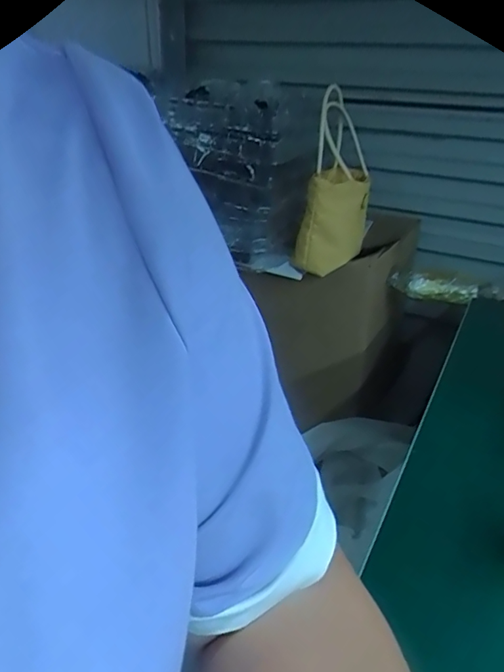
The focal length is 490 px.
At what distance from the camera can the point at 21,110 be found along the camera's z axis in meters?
0.152

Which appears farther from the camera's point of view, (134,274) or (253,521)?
(253,521)

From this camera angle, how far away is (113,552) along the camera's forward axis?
0.154 metres

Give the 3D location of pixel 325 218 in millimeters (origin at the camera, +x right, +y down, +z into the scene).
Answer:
(105, -166, 698)

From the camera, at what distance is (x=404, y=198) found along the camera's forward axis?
98.7 centimetres

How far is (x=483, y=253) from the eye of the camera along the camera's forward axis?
0.979 metres

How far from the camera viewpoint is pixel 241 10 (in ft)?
3.569

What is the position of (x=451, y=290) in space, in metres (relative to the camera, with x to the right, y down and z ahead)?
(0.318, -0.073, 0.784)

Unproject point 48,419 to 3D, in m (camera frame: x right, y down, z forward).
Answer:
(-0.060, 0.024, 0.144)

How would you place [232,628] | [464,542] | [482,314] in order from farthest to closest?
[482,314]
[464,542]
[232,628]

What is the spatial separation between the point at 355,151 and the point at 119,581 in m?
0.734

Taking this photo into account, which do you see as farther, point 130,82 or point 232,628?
point 232,628

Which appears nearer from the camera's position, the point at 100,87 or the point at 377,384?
the point at 100,87

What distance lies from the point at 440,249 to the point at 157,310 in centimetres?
96.9

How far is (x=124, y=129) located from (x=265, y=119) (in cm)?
55.3

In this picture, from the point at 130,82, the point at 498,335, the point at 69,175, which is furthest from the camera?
the point at 498,335

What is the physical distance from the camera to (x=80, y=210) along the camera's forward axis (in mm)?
158

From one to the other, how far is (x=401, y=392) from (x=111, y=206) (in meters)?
0.926

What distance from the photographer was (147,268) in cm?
16.5

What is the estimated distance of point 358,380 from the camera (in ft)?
2.685

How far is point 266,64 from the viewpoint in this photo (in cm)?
97.0

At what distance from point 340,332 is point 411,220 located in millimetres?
352

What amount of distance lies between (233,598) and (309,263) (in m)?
0.570
